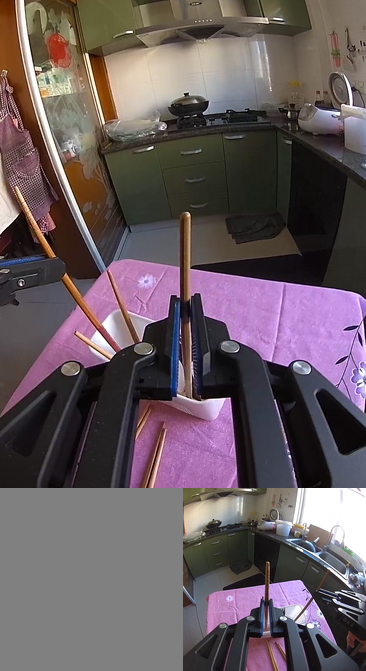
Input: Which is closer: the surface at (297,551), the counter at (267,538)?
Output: The surface at (297,551) is the nearer one.
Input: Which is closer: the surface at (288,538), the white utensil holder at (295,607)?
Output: The white utensil holder at (295,607) is the nearer one.
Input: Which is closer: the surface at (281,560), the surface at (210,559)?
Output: The surface at (281,560) is the nearer one.
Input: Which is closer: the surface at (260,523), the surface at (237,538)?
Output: The surface at (260,523) is the nearer one.
